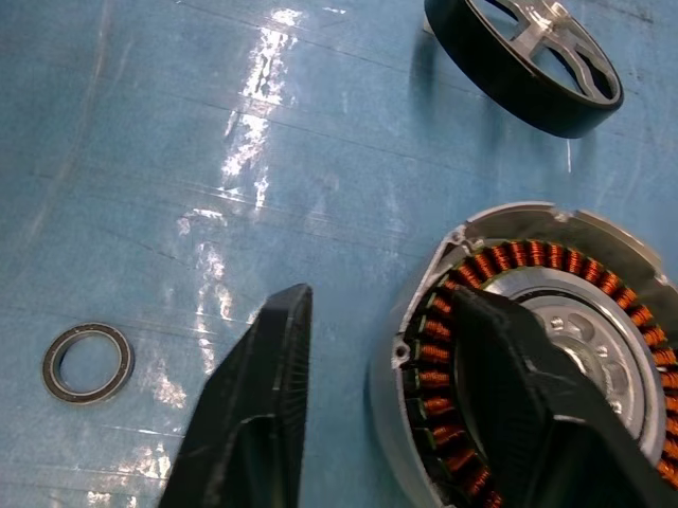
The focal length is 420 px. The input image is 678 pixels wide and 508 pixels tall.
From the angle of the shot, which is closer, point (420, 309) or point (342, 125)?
point (420, 309)

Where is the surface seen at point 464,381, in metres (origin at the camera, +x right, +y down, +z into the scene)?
(0.029, 0.028, 0.092)

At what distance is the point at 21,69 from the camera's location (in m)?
0.134

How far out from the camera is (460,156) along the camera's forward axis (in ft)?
0.554

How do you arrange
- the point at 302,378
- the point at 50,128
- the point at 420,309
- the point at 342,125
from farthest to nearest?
the point at 342,125, the point at 50,128, the point at 420,309, the point at 302,378

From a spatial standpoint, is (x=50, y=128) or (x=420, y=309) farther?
(x=50, y=128)

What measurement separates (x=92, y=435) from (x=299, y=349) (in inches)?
2.72

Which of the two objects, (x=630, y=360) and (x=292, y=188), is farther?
(x=292, y=188)

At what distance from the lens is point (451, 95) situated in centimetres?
17.8

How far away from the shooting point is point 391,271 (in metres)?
0.143

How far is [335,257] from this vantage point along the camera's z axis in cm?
13.9

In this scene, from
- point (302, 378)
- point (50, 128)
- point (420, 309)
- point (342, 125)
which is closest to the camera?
point (302, 378)

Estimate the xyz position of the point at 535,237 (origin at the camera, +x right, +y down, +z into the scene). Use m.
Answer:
(0.057, -0.005, 0.118)

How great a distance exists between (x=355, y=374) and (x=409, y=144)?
9.2cm

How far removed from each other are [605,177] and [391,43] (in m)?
0.115

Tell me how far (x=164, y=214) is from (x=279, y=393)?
87 mm

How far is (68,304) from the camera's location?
0.115 meters

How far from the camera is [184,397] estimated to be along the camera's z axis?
114 mm

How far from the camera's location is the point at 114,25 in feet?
0.486

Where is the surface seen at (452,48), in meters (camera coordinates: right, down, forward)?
(0.040, -0.071, 0.141)

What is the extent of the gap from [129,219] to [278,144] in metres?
0.056

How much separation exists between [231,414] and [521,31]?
0.181 meters

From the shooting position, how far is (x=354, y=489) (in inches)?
4.51
